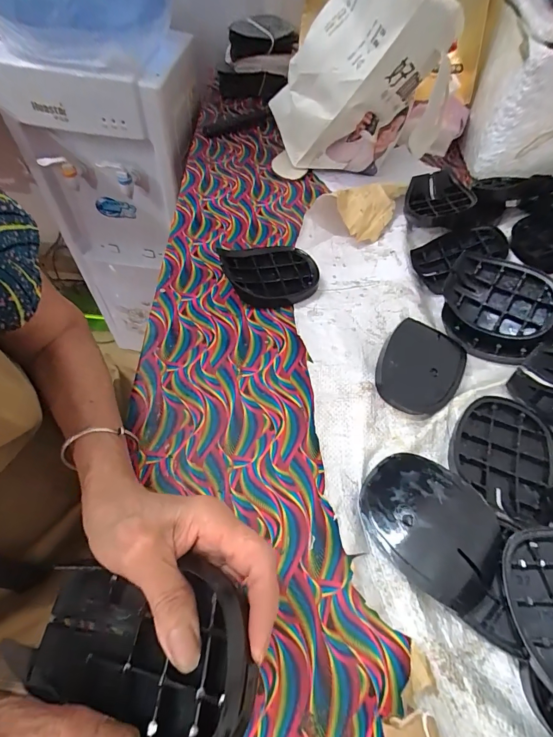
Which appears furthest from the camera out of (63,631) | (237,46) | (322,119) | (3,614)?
(237,46)

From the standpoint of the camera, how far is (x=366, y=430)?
0.369 metres

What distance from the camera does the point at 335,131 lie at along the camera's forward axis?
0.559 meters

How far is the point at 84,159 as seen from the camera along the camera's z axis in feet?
2.238

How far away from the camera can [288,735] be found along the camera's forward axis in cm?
25.1

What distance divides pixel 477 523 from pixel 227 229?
465mm

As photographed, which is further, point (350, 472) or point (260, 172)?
point (260, 172)

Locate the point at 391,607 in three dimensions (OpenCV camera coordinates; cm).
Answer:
(9.2, 19.1, 29.0)

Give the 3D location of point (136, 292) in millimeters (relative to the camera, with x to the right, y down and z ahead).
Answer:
(-369, -200, 955)

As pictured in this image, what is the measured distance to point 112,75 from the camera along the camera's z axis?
1.817 ft

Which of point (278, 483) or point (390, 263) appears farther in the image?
point (390, 263)

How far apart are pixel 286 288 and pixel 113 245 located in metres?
0.610

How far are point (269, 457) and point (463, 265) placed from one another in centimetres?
34.2

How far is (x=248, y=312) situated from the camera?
449mm

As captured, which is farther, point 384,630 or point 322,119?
point 322,119

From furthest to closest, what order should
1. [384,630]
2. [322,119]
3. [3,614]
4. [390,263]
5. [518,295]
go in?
[322,119]
[390,263]
[518,295]
[3,614]
[384,630]

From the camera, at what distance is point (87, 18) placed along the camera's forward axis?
513 mm

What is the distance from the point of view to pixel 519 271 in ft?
1.395

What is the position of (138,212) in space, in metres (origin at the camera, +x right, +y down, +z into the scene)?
(-0.303, -0.342, 0.795)

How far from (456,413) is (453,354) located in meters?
0.064

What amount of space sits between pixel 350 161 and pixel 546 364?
447 mm

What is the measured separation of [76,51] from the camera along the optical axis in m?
0.541

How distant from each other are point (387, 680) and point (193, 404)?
0.278 metres
